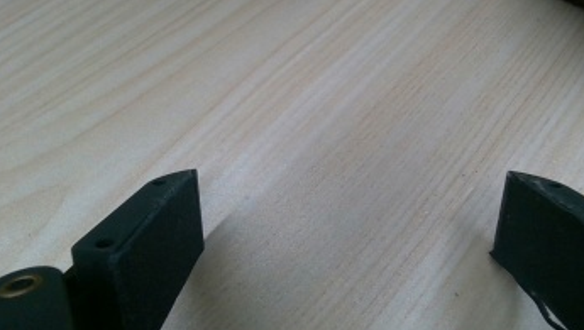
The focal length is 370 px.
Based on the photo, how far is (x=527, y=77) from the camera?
0.126m

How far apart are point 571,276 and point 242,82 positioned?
0.110 metres

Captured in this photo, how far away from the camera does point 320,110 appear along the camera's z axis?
0.125 m

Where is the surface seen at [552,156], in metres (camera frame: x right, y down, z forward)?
(0.083, -0.003, 0.111)

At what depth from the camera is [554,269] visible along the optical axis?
6.9 centimetres

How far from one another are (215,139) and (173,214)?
4.8 cm

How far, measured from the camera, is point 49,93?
0.136 metres

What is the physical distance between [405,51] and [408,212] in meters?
0.064

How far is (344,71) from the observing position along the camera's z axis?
133 millimetres

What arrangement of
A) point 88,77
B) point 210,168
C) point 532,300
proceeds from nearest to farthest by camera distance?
1. point 532,300
2. point 210,168
3. point 88,77

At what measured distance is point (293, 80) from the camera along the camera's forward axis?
5.21 inches

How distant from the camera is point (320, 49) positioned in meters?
0.139

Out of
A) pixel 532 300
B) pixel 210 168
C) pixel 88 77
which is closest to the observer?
pixel 532 300

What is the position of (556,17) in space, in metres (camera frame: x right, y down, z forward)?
(0.105, -0.059, 0.139)

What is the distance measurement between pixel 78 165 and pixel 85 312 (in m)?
0.072

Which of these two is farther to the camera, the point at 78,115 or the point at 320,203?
the point at 78,115

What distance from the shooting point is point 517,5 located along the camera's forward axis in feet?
0.472

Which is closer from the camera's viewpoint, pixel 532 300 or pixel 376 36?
pixel 532 300

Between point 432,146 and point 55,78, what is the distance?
0.136 meters

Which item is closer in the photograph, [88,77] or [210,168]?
[210,168]

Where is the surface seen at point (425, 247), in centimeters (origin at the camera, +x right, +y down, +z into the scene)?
(3.8, 2.3, 10.0)

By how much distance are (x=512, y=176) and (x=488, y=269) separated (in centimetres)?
3.0

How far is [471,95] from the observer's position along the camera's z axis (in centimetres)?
12.4
